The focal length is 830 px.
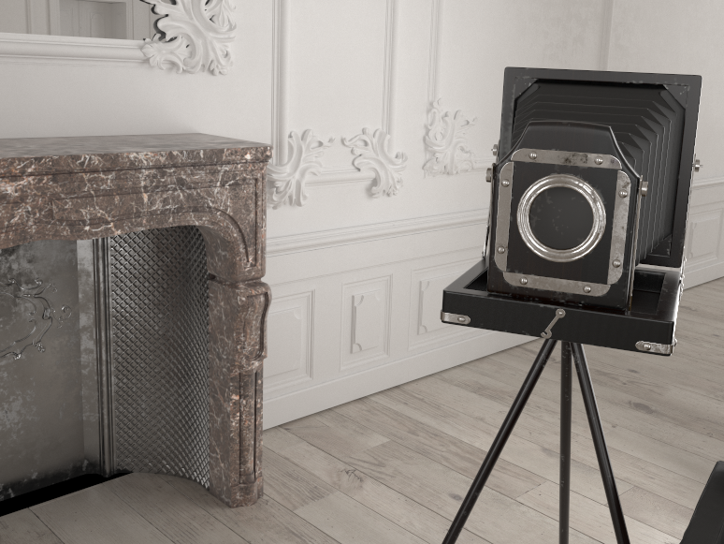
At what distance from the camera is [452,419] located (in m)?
3.66

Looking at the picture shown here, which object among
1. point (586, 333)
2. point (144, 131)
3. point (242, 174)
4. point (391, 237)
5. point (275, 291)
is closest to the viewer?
point (586, 333)

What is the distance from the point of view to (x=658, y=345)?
1.72 meters

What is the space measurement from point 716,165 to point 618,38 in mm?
1728

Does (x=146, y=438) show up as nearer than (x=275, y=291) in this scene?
Yes

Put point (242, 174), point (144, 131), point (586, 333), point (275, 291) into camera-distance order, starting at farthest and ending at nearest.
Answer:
point (275, 291) > point (144, 131) > point (242, 174) > point (586, 333)

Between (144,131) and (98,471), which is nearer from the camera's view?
(144,131)

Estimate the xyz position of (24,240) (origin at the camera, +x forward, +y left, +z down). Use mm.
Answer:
(2221, 882, -85)

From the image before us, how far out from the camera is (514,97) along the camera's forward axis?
2183 mm

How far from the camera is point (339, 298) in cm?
364

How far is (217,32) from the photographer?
9.61 feet

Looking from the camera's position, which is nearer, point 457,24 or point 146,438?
point 146,438

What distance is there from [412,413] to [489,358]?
870mm

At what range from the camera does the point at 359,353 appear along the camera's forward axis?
12.5 feet

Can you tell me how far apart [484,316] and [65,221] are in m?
1.18

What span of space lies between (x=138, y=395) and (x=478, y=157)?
1.97 m

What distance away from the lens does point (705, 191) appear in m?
5.86

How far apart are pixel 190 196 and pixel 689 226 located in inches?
173

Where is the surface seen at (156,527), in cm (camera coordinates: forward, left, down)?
(279, 67, 83)

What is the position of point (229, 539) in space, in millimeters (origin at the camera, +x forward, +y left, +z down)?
(2724, 422, 857)

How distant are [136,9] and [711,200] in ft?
15.1

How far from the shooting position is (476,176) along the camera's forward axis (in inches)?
162

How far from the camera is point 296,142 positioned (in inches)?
131
